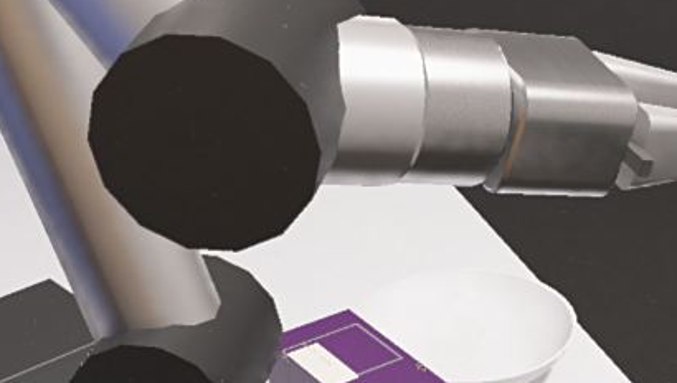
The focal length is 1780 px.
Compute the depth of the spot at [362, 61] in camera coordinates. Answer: 75.1 cm
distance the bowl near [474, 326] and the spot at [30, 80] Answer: 54.3 cm
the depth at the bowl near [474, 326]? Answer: 137.7 cm
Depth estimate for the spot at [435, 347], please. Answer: 135.5 cm
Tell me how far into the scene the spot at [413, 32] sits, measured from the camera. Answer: 78.0 cm
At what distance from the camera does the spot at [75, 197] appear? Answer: 95.7 cm
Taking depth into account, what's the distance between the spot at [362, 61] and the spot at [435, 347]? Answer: 63.1 cm
